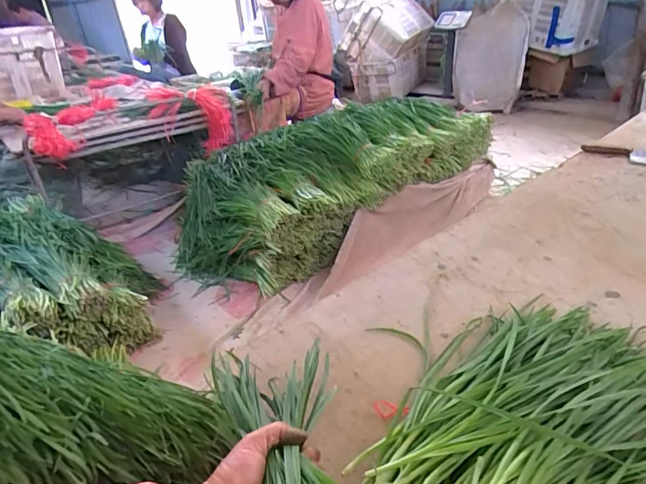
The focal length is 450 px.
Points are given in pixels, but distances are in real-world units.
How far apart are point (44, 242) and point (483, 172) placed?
1.550m

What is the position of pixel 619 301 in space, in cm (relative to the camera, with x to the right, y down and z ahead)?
(44.4, 8.9, 66.8)

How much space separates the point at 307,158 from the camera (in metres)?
1.573

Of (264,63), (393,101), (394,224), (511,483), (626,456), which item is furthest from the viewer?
(264,63)

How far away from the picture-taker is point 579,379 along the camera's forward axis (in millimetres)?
468

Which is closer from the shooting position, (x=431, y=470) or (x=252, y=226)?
(x=431, y=470)

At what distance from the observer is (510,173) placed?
2.094 meters

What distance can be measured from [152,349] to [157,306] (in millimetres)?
197

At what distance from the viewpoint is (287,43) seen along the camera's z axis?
195.9 cm

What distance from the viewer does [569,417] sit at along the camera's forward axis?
0.427 m

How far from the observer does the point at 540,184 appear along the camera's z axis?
1057 millimetres

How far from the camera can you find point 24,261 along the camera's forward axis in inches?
44.95

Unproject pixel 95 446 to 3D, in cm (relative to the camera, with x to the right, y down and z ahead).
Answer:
(-32.1, 28.8, 62.7)

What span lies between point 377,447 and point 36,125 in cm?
149.6

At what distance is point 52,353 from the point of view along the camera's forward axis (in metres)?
0.741

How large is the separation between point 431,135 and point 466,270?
3.049ft

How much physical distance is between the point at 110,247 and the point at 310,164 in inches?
28.04

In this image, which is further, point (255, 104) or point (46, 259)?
point (255, 104)

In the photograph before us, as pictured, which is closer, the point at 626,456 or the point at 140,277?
the point at 626,456

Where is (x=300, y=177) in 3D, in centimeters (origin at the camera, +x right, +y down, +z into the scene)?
(-7.3, -20.7, 143.6)

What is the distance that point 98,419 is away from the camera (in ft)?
2.205

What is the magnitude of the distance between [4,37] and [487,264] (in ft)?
7.355

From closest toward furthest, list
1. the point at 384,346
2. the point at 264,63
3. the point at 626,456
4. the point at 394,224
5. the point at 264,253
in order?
1. the point at 626,456
2. the point at 384,346
3. the point at 264,253
4. the point at 394,224
5. the point at 264,63
